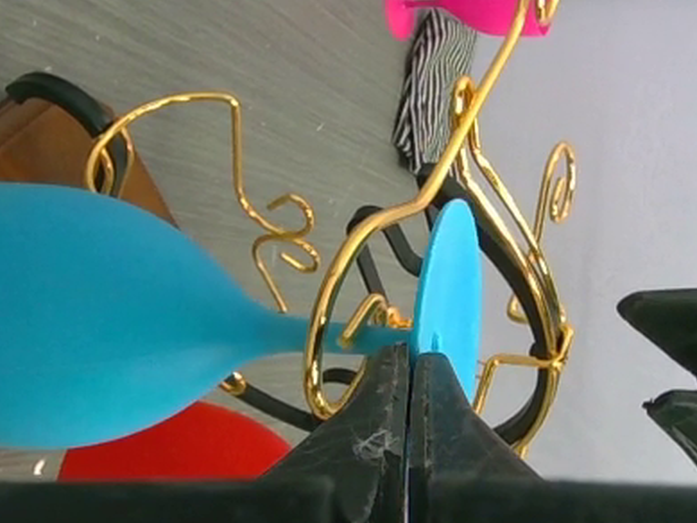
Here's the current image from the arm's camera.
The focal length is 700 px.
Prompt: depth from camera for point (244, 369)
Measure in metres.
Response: 0.588

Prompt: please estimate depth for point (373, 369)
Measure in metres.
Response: 0.126

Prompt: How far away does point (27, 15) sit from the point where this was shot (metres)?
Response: 0.397

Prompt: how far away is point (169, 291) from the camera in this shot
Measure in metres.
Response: 0.189

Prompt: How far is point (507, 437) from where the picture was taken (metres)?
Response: 0.364

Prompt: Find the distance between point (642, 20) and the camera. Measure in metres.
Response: 0.912

